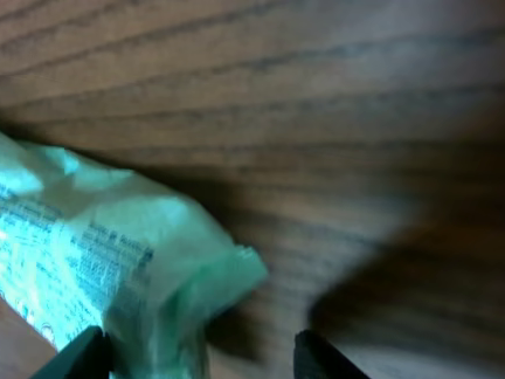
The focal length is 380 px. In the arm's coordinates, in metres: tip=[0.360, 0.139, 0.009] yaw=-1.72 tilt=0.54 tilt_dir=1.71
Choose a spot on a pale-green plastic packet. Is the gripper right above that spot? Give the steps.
Pale-green plastic packet: at (109, 255)
Spot straight below the gripper: (240, 304)
Offset right in the image ≈ -0.023 m
Offset up in the image ≈ 0.025 m
Image right, in the arm's axes = (cos(yaw), sin(yaw)) = (cos(-1.72), sin(-1.72)) = (-0.149, -0.989)
Image up, in the arm's axes = (-sin(yaw), cos(yaw)) = (0.989, -0.149)
Move = offset right × image right + offset up × image up = -0.023 × (-0.149, -0.989) + 0.025 × (0.989, -0.149) = (0.028, 0.019) m
Goal = tip + move = (0.360, 0.139) + (0.028, 0.019) = (0.388, 0.158) m
Length of the move = √(0.028² + 0.019²) = 0.034 m
Lined up (within 0.02 m)? 0.034 ≥ 0.02, so no
